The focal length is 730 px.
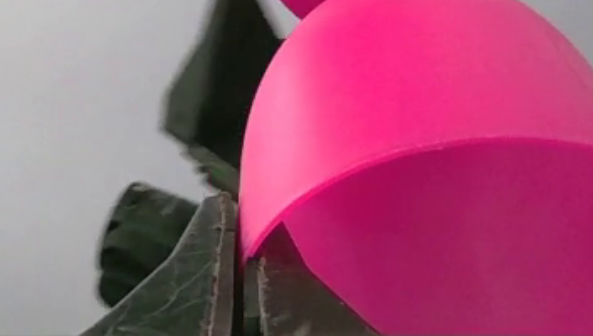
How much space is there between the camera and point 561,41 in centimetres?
13.6

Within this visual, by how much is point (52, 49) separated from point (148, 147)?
0.142 m

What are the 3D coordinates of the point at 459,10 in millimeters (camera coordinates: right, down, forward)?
(29, -28, 132)

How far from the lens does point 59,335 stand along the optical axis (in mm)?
753

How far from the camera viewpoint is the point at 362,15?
0.138 meters

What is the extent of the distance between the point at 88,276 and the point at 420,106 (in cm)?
70.1

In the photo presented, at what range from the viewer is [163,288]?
98mm

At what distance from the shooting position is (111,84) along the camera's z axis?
2.466 feet

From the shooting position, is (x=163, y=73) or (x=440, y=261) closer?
(x=440, y=261)

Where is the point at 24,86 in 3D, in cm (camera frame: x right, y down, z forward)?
(-28.4, -8.5, 73.8)

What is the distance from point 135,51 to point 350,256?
25.01 inches

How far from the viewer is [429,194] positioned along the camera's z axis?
16.4 cm

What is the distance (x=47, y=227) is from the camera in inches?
29.43

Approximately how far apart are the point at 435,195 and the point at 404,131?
62 millimetres

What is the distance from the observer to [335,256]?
0.531 feet

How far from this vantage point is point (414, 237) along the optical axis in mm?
164

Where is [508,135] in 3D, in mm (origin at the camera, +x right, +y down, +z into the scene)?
(29, -5, 101)

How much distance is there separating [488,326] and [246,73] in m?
0.183

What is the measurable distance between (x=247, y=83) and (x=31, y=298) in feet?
1.749
